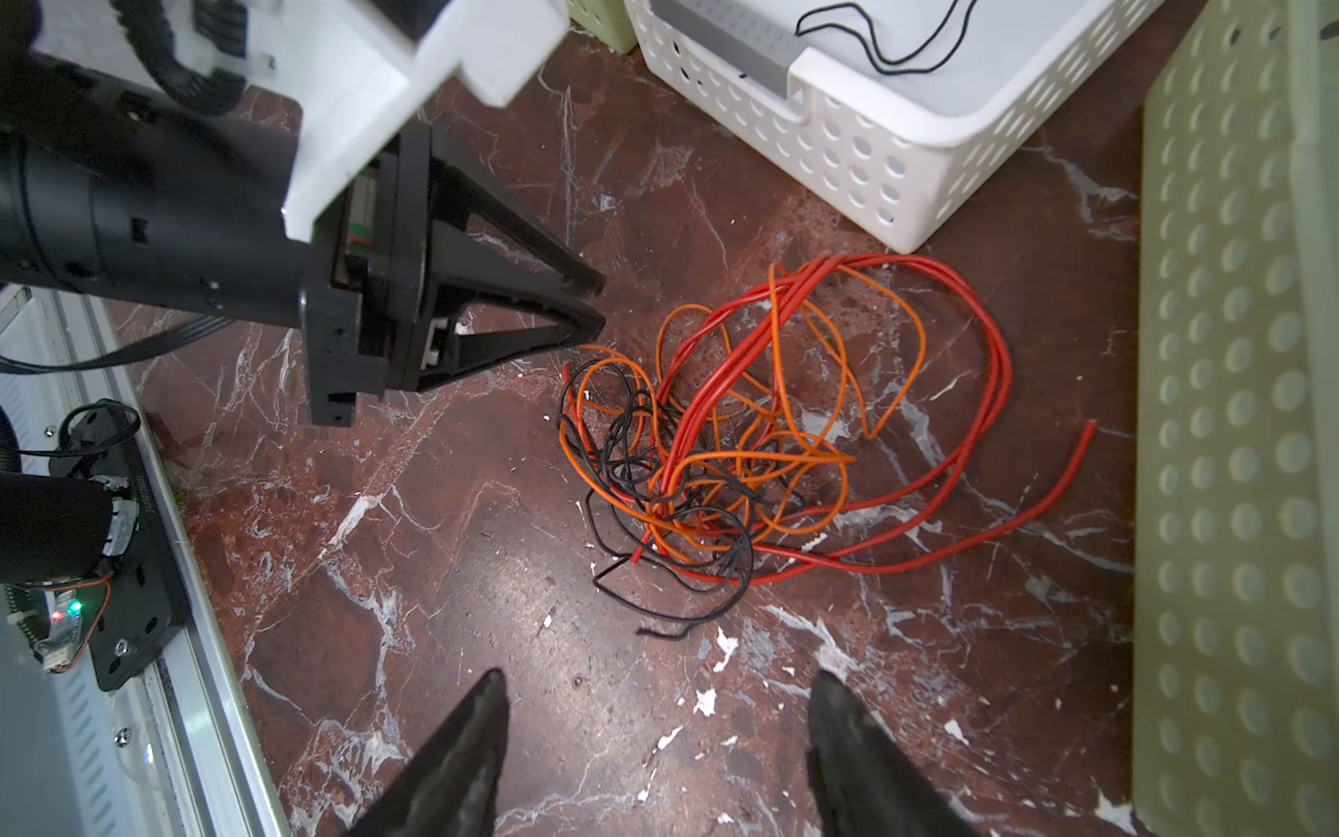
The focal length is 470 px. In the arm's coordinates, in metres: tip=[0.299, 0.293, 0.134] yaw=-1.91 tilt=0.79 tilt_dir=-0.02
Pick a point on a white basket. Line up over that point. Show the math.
White basket: at (895, 161)
Spot straight below the gripper: (731, 619)
Offset right in the picture ~ 0.075 m
Offset up in the picture ~ 0.152 m
Picture right, in the arm's axes = (cos(yaw), sin(yaw)) = (cos(-1.91), sin(-1.91)) = (-0.333, -0.943)
Picture up, in the arm's axes = (-sin(yaw), cos(yaw)) = (0.943, -0.333)
Move = offset right * picture right + offset up * picture up = 0.075 * (-0.333, -0.943) + 0.152 * (0.943, -0.333) = (0.118, -0.121) m
New position = tip + move = (0.299, 0.293) + (0.118, -0.121) = (0.417, 0.172) m
Length of the move = sqrt(0.118**2 + (-0.121)**2) = 0.169 m
Already lined up (within 0.02 m)? 0.169 >= 0.02, so no
